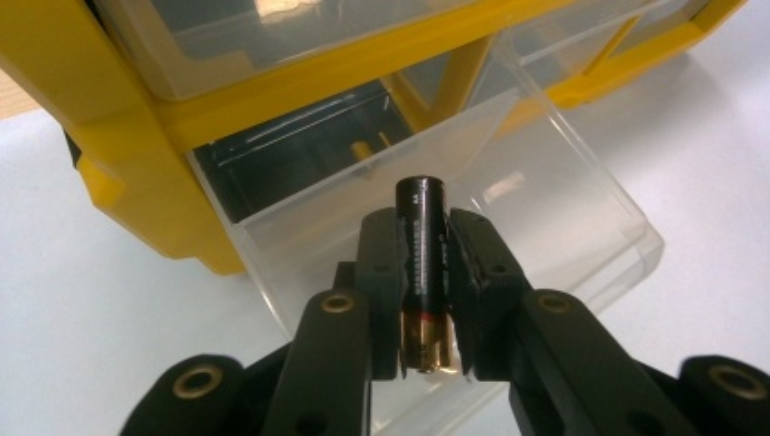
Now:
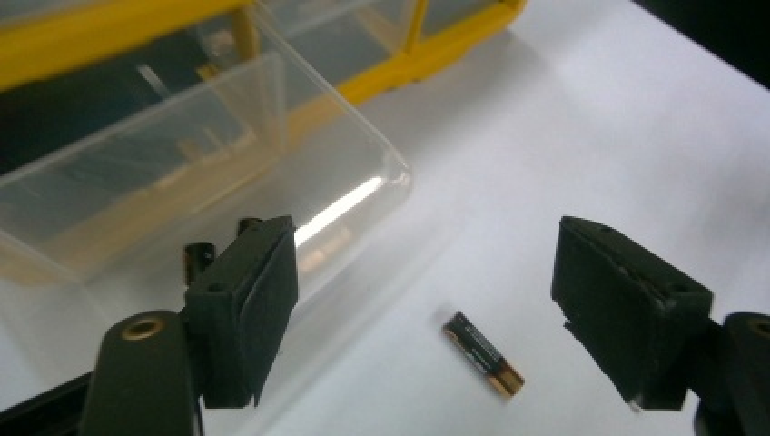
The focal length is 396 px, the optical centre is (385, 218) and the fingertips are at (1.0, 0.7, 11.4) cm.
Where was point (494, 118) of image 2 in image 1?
[662, 154]
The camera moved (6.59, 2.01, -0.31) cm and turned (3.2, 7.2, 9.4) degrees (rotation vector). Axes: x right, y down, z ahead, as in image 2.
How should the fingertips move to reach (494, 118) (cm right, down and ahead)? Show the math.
Same point in image 1: (662, 154)
Lens distortion: small
Corrected for the turn = (662, 154) rotated by (-3.2, -7.2, -9.4) degrees = (581, 143)
Disparity in x = 581 - 494 = 87 px
Pixels from centre = 581 - 385 = 196 px
Depth = (focal length * move right - pixels from centre * move ahead) / disparity = (396 * 6.59 - 196 * (-0.31)) / 87 = (2609.64 - (-60.76)) / 87 = 2670.4 / 87 = 30.7 cm
Right of the camera: about 8.6 cm
Down from the camera: about -7.7 cm
Offset = (right, down, depth) - fingertips = (8.6, -7.7, 30.7) - (1.0, 0.7, 11.4) = (7.6, -8.4, 19.3) cm
Is that point where the fingertips would close? no
